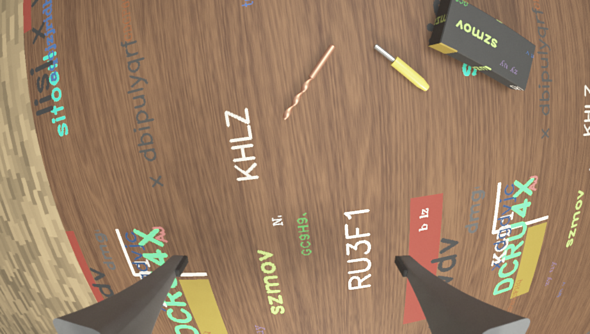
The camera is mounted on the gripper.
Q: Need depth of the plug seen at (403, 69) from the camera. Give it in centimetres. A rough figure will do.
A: Somewhere near 20 centimetres.
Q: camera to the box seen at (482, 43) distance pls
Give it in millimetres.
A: Maybe 180 millimetres.
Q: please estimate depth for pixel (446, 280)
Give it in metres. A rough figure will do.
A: Depth: 0.26 metres.
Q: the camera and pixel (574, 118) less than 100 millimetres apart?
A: no
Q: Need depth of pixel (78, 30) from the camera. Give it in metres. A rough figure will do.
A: The camera is 0.20 metres from pixel (78, 30).
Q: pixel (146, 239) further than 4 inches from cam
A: yes
